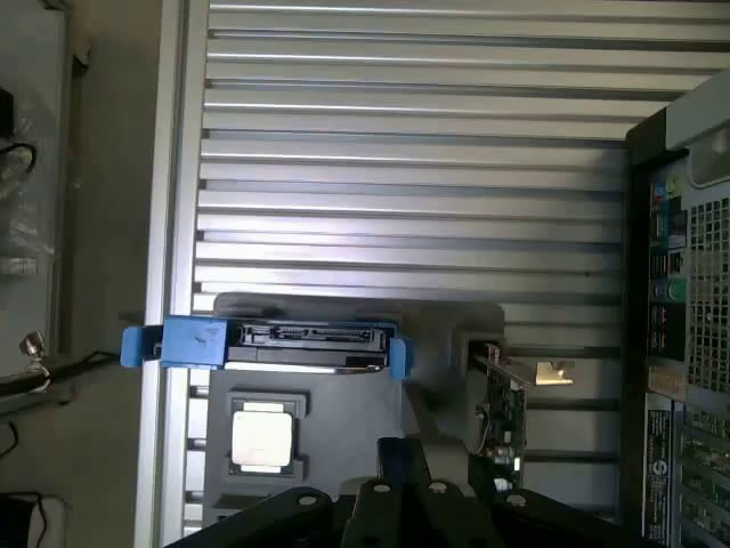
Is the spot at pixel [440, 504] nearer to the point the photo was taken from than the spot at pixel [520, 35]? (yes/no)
yes
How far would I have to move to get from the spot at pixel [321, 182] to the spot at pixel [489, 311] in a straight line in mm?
163 mm
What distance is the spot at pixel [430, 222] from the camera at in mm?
348 mm
